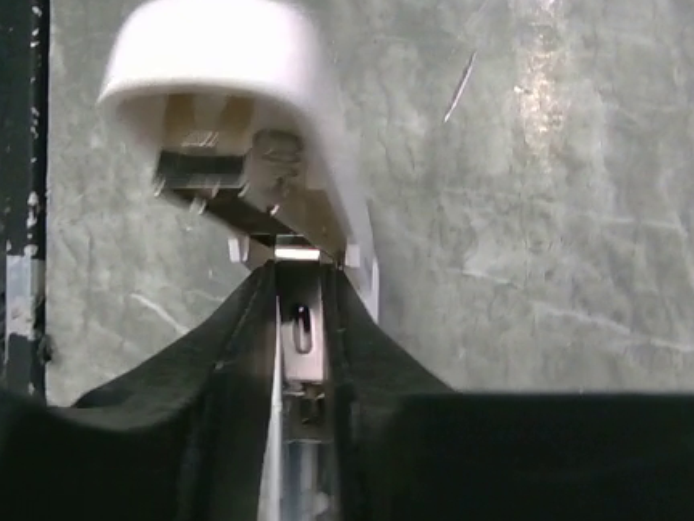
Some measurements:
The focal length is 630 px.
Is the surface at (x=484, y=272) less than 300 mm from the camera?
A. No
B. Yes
B
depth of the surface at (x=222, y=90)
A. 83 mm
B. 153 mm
A
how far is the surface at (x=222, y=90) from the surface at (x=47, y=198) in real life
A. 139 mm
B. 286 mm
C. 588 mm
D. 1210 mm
A
